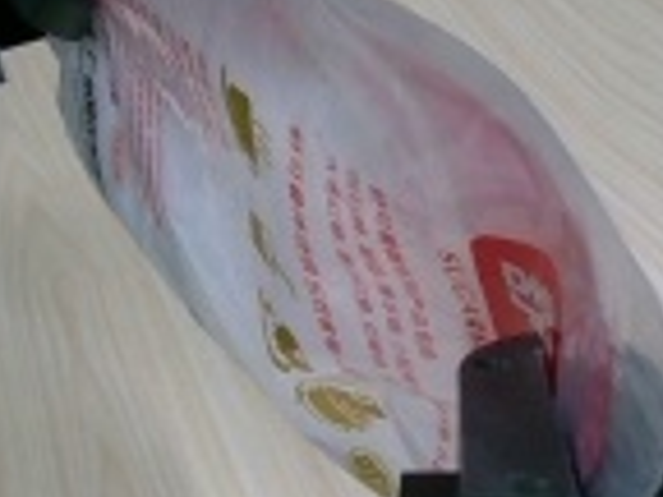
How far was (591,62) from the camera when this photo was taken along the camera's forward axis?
1.628ft

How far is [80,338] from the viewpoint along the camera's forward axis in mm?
406

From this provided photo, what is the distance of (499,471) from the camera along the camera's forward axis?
0.267 ft

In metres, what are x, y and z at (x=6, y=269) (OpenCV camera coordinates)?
(-0.136, 0.010, 0.446)

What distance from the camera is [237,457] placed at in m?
0.347

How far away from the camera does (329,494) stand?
329 millimetres

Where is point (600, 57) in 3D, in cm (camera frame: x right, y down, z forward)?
(13.5, -9.5, 49.8)

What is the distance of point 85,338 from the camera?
0.405 m

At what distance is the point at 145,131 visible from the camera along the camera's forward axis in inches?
7.72

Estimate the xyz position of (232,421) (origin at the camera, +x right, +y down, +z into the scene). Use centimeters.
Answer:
(-3.5, 6.2, 36.0)

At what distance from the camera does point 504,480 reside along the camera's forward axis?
7.9cm

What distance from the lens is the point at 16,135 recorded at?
1.716 ft
